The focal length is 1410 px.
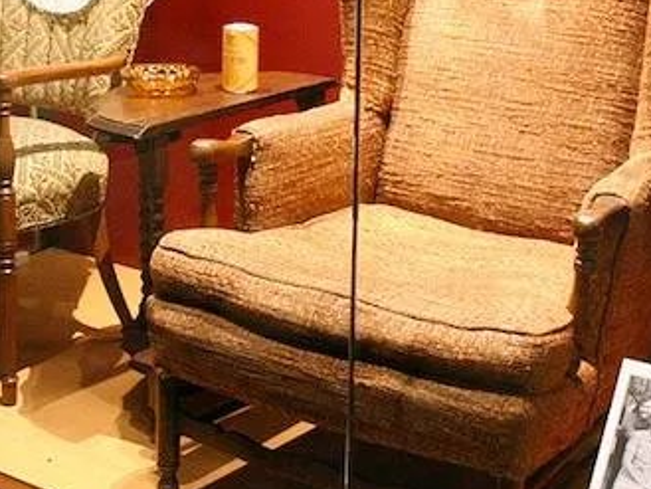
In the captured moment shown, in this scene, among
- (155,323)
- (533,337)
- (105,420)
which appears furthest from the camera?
(105,420)

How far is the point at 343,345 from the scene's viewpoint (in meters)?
1.93

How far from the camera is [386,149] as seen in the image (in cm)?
239

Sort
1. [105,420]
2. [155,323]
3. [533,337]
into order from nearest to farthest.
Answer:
[533,337] → [155,323] → [105,420]

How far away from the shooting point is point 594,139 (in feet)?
7.13

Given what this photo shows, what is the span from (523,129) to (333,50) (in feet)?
1.66

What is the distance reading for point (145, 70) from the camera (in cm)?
248

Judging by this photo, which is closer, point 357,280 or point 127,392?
point 357,280

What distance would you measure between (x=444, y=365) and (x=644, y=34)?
25.6 inches

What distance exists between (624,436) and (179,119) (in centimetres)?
97

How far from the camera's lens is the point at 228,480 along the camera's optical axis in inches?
88.1

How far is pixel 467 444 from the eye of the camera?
1.82 metres

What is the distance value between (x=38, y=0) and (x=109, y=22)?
0.56 ft

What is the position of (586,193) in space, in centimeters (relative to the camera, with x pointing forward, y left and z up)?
(206, -38, 8)

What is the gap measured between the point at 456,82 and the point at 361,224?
0.29 metres

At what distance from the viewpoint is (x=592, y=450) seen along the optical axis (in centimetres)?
189

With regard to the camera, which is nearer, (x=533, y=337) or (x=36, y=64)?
(x=533, y=337)

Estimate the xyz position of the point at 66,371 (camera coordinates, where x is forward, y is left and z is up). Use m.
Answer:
(2.66, 0.48, -0.24)

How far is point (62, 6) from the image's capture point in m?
2.68

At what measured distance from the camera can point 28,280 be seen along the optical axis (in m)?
2.60

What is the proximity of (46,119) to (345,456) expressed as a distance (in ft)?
3.29

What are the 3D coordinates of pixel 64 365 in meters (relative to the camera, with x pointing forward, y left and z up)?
(2.67, 0.49, -0.23)

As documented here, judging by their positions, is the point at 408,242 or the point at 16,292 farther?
the point at 16,292
